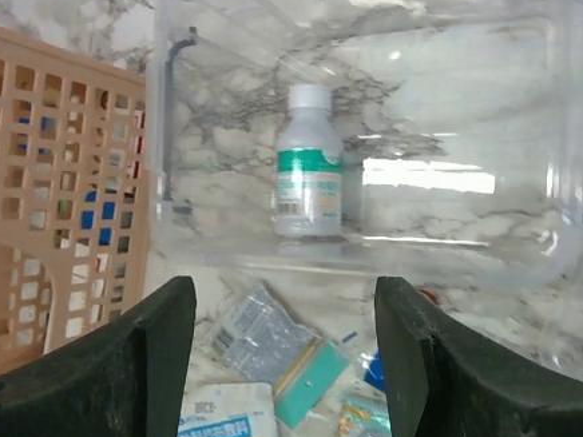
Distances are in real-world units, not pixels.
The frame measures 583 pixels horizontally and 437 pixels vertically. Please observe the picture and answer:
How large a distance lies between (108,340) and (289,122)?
269 mm

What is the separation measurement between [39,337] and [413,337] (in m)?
0.452

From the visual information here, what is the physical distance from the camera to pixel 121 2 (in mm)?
470

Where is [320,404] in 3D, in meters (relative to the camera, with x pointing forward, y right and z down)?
(0.382, 0.021, 0.135)

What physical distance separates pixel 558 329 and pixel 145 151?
0.330 m

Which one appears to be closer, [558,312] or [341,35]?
[558,312]

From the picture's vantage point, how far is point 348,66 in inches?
14.67

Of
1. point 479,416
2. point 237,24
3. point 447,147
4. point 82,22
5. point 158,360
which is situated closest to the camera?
point 479,416

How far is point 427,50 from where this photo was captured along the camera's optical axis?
1.140ft

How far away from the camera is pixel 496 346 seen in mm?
93

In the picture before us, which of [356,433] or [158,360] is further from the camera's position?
[356,433]

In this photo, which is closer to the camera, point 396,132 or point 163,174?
point 163,174

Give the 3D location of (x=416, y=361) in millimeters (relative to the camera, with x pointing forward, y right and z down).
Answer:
(97, 23, 27)

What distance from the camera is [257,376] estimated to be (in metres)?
0.393

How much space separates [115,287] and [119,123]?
0.439 feet

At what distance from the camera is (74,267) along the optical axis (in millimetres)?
403

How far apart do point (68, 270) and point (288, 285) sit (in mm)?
160

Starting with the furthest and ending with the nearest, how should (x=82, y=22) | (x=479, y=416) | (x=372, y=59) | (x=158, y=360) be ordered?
(x=82, y=22)
(x=372, y=59)
(x=158, y=360)
(x=479, y=416)

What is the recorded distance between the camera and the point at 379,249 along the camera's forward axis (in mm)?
362

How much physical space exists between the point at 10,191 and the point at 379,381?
0.260 meters

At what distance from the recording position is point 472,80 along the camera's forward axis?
334 mm

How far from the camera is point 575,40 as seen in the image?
307 mm

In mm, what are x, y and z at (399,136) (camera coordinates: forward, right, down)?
(356, 73, -55)
